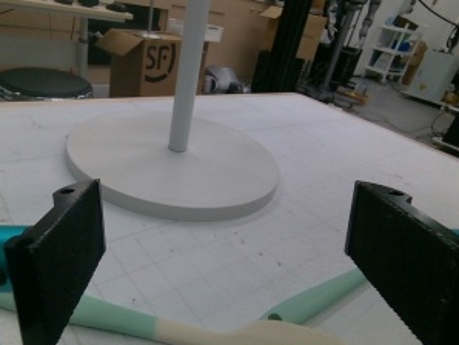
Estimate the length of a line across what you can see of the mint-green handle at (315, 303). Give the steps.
Actual span ~ 1.4 cm
Edge pixels: (309, 290), (320, 312)
Span in the image = sqrt((320 - 309)**2 + (312 - 290)**2) = 25 px
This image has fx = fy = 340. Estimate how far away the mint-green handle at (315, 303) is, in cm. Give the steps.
Depth = focal length * actual span / span in the image = 340 * 1.4 / 25 = 19.0 cm
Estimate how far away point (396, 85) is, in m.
4.331
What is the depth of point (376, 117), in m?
3.116
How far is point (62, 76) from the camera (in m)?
1.242
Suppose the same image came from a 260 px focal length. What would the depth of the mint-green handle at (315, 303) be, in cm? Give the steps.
Depth = focal length * actual span / span in the image = 260 * 1.4 / 25 = 14.6 cm
